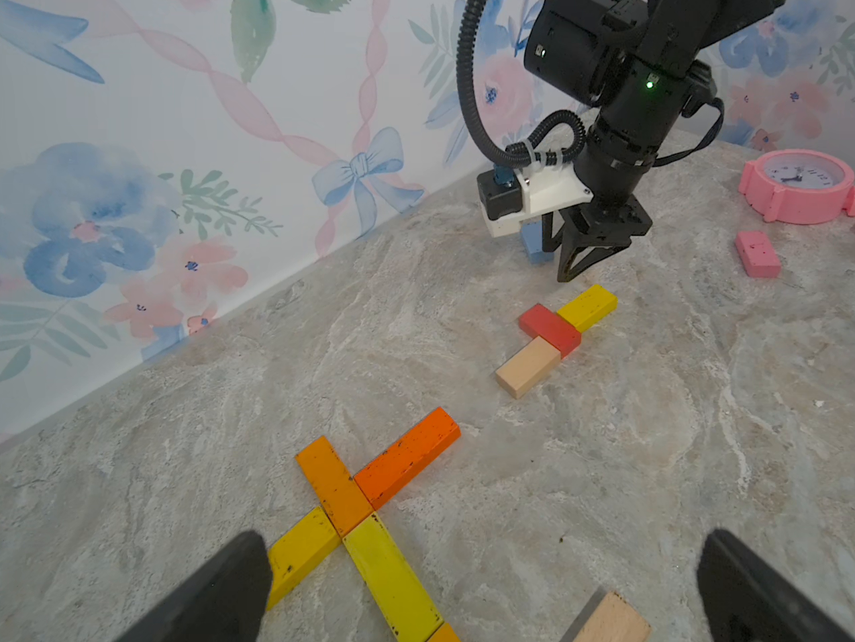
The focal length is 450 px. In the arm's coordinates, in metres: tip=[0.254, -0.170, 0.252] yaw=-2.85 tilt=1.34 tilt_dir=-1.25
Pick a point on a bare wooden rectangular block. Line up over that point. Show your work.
Bare wooden rectangular block: at (525, 370)
Where the gripper would land: below the picture
Gap right in the picture ~ 0.006 m
Gap up in the picture ~ 0.234 m
Picture right, in the arm's axes = (cos(yaw), sin(yaw)) = (cos(-2.85), sin(-2.85)) = (-0.958, -0.287)
Picture up, in the arm's axes = (-sin(yaw), cos(yaw)) = (0.287, -0.958)
Move = gap right * picture right + gap up * picture up = 0.006 * (-0.958, -0.287) + 0.234 * (0.287, -0.958) = (0.061, -0.226) m
Goal = tip + move = (0.254, -0.170) + (0.061, -0.226) = (0.315, -0.396) m
Distance to move = sqrt(0.061**2 + (-0.226)**2) = 0.234 m
Lined up to begin with (within 0.02 m)? 0.234 >= 0.02, so no
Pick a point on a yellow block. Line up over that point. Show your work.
Yellow block: at (409, 610)
Where the gripper would land: below the picture
Gap right in the picture ~ -0.081 m
Gap up in the picture ~ 0.058 m
Picture right, in the arm's axes = (cos(yaw), sin(yaw)) = (cos(-2.85), sin(-2.85)) = (-0.958, -0.287)
Picture up, in the arm's axes = (-sin(yaw), cos(yaw)) = (0.287, -0.958)
Move = gap right * picture right + gap up * picture up = -0.081 * (-0.958, -0.287) + 0.058 * (0.287, -0.958) = (0.094, -0.032) m
Goal = tip + move = (0.254, -0.170) + (0.094, -0.032) = (0.348, -0.202) m
Distance to move = sqrt(0.094**2 + (-0.032)**2) = 0.099 m
Lined up to begin with (within 0.02 m)? 0.099 >= 0.02, so no
